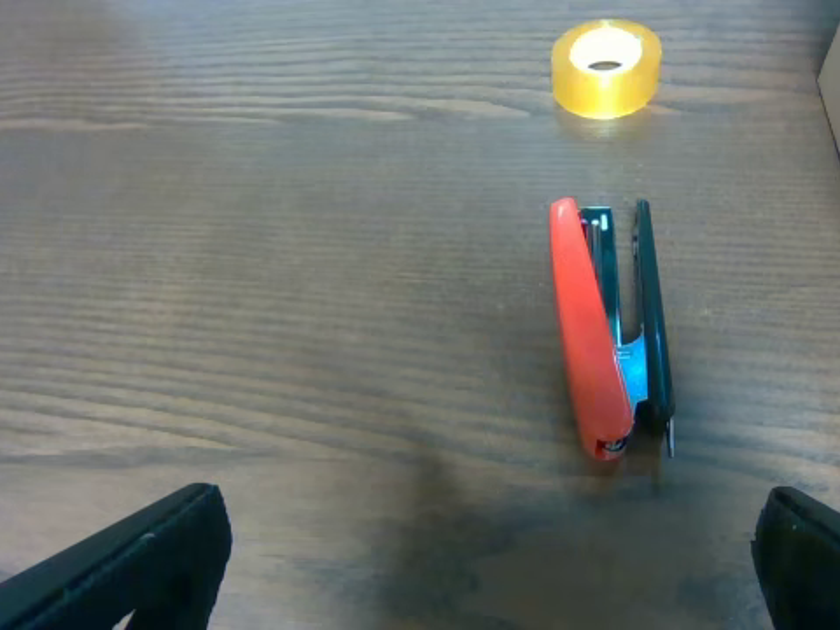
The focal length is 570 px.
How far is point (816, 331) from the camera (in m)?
0.204
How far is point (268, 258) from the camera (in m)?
0.257
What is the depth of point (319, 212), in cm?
26.9
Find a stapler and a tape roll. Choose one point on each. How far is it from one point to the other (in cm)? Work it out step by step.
Stapler: pixel (620, 391), depth ≈ 17.7 cm
Tape roll: pixel (609, 51), depth ≈ 27.6 cm
Offset in the image plane ≈ 15.4 cm
Depth offset = 27.6 − 17.7 = 9.9 cm
Total distance = √(offset in the image plane² + depth offset²) = √(15.4² + 9.9²) = 18.3 cm
